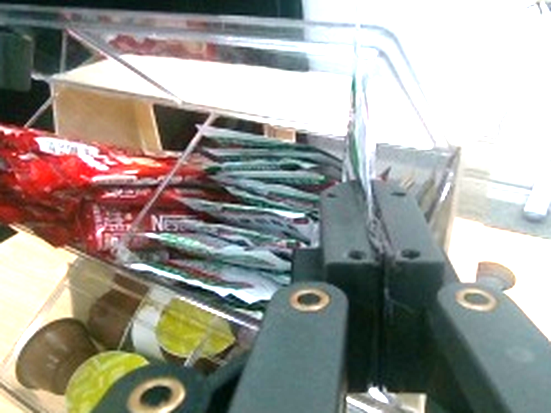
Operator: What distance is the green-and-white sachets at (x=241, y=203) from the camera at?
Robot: 10 in.
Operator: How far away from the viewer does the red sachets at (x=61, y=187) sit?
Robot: 9 in.
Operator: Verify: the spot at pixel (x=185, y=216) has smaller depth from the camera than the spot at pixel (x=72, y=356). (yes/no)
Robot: Yes.
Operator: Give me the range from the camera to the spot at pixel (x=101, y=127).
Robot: 14 in.
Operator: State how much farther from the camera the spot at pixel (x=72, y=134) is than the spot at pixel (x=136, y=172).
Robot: 4 in.
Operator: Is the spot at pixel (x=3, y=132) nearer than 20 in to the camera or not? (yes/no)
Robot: Yes.
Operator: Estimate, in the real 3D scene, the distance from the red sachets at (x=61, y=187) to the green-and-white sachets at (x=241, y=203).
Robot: 3 in.
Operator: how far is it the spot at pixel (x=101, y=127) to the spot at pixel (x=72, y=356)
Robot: 6 in.
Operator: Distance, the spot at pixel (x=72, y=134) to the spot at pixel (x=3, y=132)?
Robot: 3 in.
